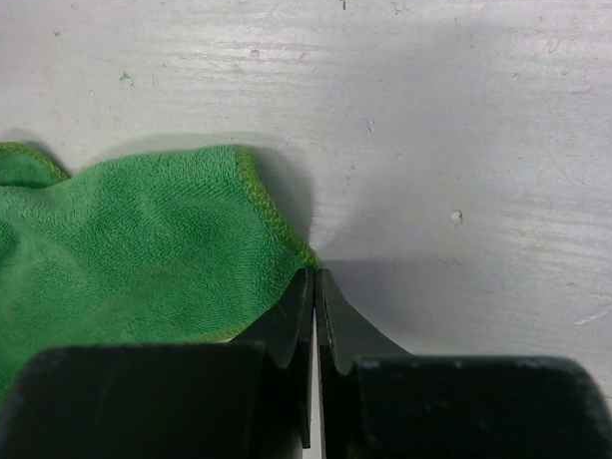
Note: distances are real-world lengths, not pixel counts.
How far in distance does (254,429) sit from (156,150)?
140mm

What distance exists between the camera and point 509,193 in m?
0.12

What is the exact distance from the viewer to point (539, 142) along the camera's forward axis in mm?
112

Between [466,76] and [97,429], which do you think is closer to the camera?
[97,429]

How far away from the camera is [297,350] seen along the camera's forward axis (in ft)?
0.25

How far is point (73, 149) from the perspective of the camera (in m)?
0.17

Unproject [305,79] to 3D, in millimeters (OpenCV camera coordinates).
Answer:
(0, -49, 127)

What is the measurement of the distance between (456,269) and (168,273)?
0.11 m

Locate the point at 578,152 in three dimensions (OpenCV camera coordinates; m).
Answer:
(0.079, -0.022, 0.110)

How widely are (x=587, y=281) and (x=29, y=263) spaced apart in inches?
8.78

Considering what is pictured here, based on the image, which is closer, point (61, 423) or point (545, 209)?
point (61, 423)

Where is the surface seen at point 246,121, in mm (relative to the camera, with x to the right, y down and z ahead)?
(-21, -38, 139)

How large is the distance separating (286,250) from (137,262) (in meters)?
0.06

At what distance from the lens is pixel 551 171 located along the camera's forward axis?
11.4cm

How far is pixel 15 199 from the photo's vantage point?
0.16 meters

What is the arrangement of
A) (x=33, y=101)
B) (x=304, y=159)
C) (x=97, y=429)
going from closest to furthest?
1. (x=97, y=429)
2. (x=304, y=159)
3. (x=33, y=101)

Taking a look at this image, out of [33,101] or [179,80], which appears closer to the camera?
[179,80]

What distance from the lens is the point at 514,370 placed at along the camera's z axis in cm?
3.2

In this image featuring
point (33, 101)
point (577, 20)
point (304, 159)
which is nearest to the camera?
point (577, 20)

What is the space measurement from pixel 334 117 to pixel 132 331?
132 mm

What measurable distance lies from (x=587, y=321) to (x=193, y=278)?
143mm

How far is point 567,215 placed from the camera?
0.12 metres

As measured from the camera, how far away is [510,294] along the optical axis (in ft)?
0.43
